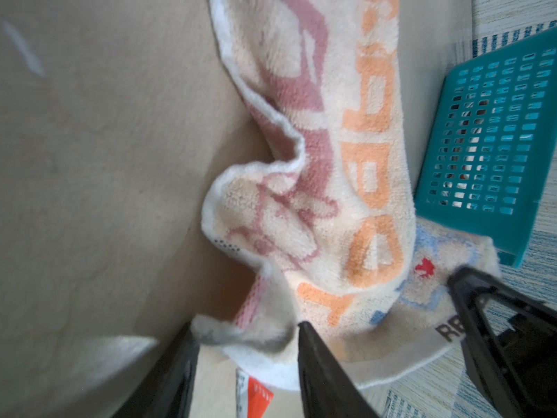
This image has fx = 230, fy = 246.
Compute the left/right, up/down and forward/back components of the move to the teal basket at (488, 145), in the hand frame.

Travel 29.5 cm to the right, 1.9 cm up and 21.4 cm forward.

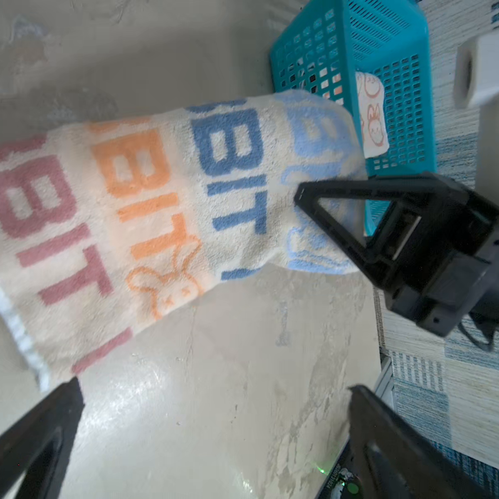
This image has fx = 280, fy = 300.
Compute the left/right, up/down and forward/back components of the move to the lettered towel at (132, 216), in the hand frame.

Travel 5.0 cm to the left, 2.1 cm up and 10.5 cm forward.

